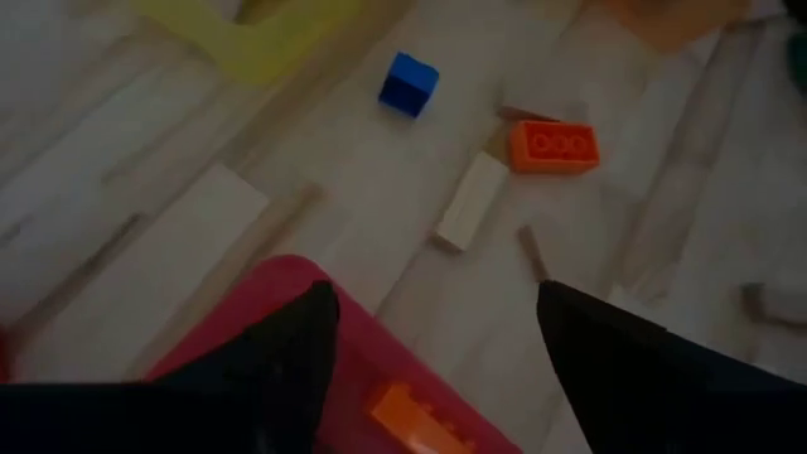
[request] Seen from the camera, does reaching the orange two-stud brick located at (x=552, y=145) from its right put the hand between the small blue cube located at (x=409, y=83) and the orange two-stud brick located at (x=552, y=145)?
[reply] no
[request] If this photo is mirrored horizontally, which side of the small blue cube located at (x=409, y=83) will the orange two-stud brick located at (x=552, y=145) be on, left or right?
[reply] left
